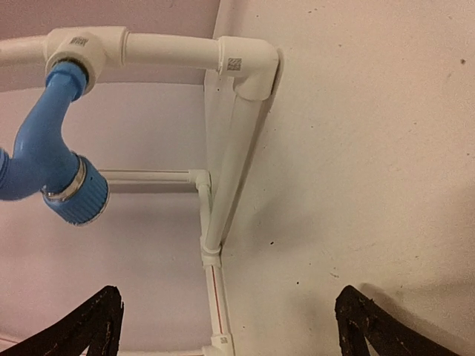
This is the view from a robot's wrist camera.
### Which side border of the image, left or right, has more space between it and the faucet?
Right.

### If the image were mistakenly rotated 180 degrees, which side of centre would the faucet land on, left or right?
Right.

